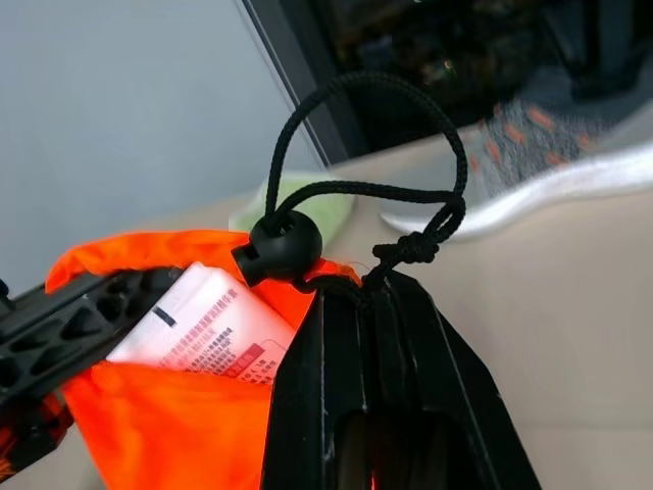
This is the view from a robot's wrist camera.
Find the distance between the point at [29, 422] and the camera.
It's 14.1 centimeters away.
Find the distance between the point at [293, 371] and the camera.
It's 6.6 centimeters away.
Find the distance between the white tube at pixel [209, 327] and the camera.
It's 12.3 centimeters away.
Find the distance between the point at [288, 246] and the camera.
It's 9.8 centimeters away.
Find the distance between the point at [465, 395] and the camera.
It's 6.1 centimeters away.
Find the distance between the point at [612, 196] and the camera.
It's 35.4 centimeters away.
